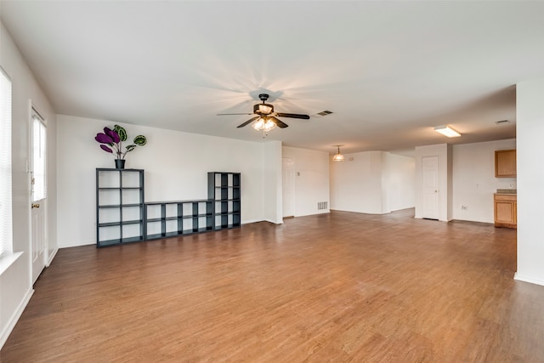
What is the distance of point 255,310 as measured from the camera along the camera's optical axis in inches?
95.5

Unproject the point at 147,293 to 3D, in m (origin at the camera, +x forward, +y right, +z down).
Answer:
(2.78, -1.48, 1.33)

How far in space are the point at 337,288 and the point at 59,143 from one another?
5.69 metres

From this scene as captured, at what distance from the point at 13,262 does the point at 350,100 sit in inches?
173

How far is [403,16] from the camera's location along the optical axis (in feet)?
6.06

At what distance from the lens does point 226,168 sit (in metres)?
6.93

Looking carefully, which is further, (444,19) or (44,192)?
(44,192)

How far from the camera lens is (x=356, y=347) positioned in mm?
1882

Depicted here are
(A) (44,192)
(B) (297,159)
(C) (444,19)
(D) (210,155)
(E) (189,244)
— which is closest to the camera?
(C) (444,19)

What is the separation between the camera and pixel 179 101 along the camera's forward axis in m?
3.80

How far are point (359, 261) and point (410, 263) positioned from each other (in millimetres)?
806

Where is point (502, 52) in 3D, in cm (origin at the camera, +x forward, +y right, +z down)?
(238, 234, -131)

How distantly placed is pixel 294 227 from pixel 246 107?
154 inches

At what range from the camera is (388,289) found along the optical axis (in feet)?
9.42

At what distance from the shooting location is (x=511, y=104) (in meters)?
3.90

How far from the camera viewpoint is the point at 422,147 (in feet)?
26.7

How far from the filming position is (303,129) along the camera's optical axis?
5738 mm

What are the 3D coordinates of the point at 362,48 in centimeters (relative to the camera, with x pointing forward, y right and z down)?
(229, 88, -130)

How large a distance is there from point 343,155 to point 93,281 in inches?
368

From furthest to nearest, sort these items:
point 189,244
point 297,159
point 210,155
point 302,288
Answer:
point 297,159 > point 210,155 > point 189,244 > point 302,288

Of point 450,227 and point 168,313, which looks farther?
point 450,227

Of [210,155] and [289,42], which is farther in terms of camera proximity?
[210,155]

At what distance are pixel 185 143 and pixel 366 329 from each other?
18.4 ft
